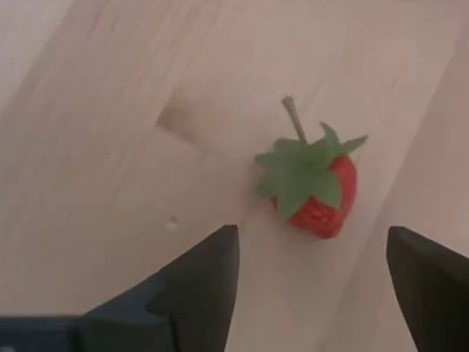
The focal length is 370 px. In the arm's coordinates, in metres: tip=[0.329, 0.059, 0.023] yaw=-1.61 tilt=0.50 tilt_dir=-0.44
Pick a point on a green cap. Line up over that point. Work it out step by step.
Green cap: at (315, 191)
Where the gripper would land: (281, 244)
Gap right in the picture ≈ 0.004 m
Gap up in the picture ≈ 0.018 m
Picture right, in the arm's axes = (cos(yaw), sin(yaw)) = (cos(-1.61), sin(-1.61)) = (-0.039, -0.999)
Picture up, in the arm's axes = (-sin(yaw), cos(yaw)) = (0.999, -0.039)
Move = gap right × picture right + gap up × picture up = 0.004 × (-0.039, -0.999) + 0.018 × (0.999, -0.039) = (0.018, -0.005) m
New position = tip + move = (0.329, 0.059) + (0.018, -0.005) = (0.347, 0.054) m
Length of the move = √(0.018² + (-0.005)²) = 0.019 m
Lined up to begin with (within 0.02 m)? 0.019 < 0.02, so yes
